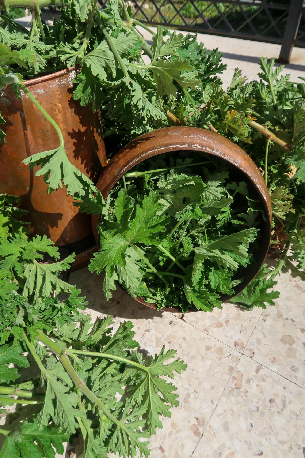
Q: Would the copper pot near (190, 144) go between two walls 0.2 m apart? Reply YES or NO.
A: NO.
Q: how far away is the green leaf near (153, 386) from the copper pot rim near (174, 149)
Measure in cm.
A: Roughly 35.7 cm.
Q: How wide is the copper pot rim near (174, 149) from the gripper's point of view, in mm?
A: Roughly 293 mm.
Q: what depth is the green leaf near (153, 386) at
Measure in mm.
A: Roughly 651 mm.
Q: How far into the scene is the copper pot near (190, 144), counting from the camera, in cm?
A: Roughly 66.8 cm.
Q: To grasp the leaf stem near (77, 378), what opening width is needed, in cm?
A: Roughly 1.2 cm.
